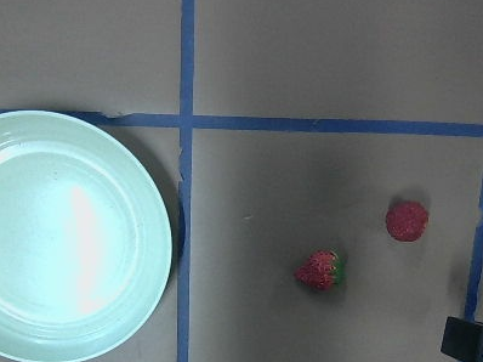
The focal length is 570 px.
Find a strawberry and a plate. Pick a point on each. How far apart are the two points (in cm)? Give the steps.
Strawberry: at (322, 273), depth ≈ 43.0 cm
Plate: at (41, 238), depth ≈ 44.6 cm
Offset in the image plane ≈ 21.9 cm
Depth offset = 44.6 - 43.0 = 1.6 cm
Distance = √(offset in the image plane² + depth offset²) = √(21.9² + 1.6²) = 22.0 cm
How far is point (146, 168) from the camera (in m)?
0.437
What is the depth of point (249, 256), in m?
0.456
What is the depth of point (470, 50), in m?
0.417
